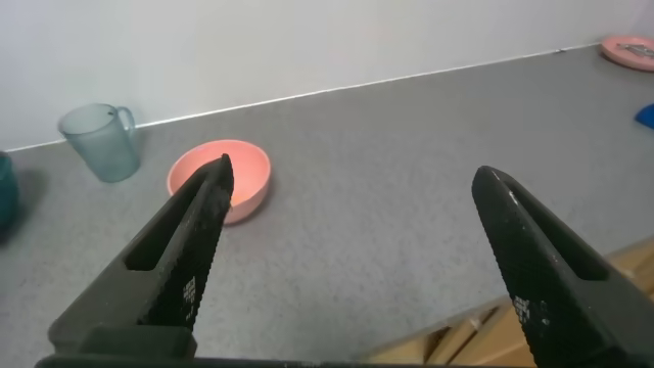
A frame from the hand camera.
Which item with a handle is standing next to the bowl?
A translucent blue-grey mug.

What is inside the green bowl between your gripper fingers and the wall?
The bowl is pink, and looks empty.

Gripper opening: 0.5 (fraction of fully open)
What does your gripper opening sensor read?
My gripper opening reads 0.5 of fully open.

in the picture how much farther away the surface at (618,66) is than the surface at (523,109)
(Unit: m) Return JSON.
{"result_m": 0.142}

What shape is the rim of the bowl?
The rim of the bowl is round.

What depth does the camera see the cup near (100,142) at (m)? Return JSON.
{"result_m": 0.513}

